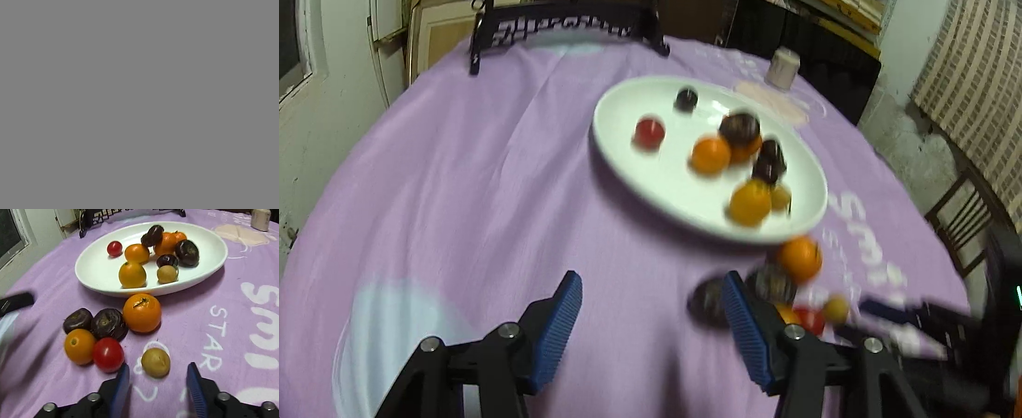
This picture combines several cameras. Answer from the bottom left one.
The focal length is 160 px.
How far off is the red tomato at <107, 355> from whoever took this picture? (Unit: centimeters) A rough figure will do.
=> 13 centimeters
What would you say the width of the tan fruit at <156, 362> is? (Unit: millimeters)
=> 25 millimeters
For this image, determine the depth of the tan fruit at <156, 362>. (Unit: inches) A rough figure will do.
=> 5 inches
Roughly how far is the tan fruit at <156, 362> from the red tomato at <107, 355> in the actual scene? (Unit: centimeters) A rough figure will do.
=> 4 centimeters
